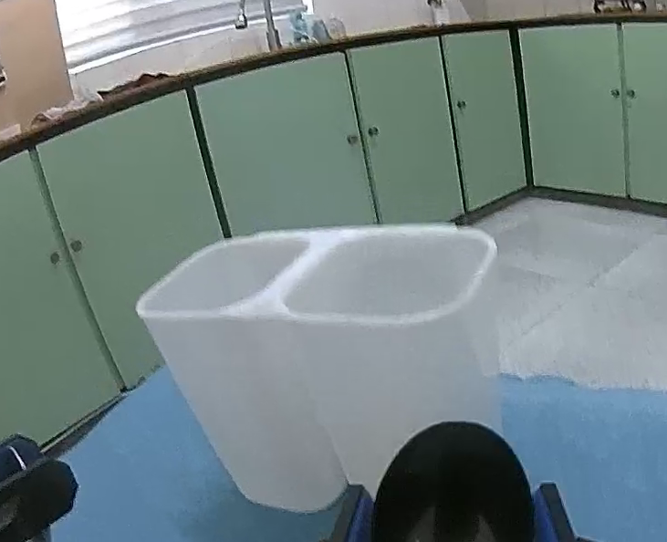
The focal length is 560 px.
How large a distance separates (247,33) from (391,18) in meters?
0.742

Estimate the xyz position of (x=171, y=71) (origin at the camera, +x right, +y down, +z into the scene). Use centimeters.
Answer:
(-60.7, -73.0, 189.9)

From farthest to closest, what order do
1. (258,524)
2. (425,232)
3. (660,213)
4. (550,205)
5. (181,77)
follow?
(550,205) > (660,213) > (181,77) > (258,524) > (425,232)

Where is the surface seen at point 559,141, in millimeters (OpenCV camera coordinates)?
(893, -554, 2120)

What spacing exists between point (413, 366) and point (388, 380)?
11mm

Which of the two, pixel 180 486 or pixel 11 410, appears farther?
pixel 11 410

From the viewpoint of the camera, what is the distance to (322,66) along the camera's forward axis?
159.4 centimetres

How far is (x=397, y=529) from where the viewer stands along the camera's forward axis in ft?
0.376

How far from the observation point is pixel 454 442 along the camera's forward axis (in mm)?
121

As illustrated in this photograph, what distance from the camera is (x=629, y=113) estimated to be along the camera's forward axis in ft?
5.954

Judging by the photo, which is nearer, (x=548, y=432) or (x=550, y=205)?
(x=548, y=432)

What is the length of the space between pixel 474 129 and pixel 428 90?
0.289 metres

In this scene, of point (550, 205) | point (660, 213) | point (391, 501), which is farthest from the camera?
point (550, 205)

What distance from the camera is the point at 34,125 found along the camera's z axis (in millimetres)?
1292

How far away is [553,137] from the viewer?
7.016ft

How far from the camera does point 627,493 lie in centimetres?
21.9

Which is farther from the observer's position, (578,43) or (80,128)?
(578,43)

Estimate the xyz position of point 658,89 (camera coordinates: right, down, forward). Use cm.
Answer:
(109.9, -69.5, 167.9)

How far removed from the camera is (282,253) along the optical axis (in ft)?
0.895

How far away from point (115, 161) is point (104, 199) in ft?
0.313

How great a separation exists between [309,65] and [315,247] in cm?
145.6

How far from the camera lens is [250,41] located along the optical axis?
2002 mm

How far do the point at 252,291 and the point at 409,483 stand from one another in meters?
0.178
